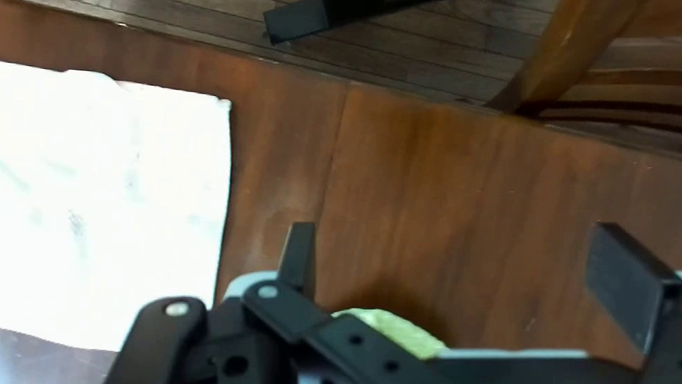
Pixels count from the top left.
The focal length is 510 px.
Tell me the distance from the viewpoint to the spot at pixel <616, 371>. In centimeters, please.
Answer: 9.2 cm
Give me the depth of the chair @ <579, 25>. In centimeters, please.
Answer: 29.5 cm
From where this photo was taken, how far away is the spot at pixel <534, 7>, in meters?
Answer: 1.158 m
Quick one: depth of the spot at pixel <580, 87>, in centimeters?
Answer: 41.7 cm
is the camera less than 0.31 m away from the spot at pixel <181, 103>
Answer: nope
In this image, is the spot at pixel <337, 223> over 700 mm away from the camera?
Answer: nope
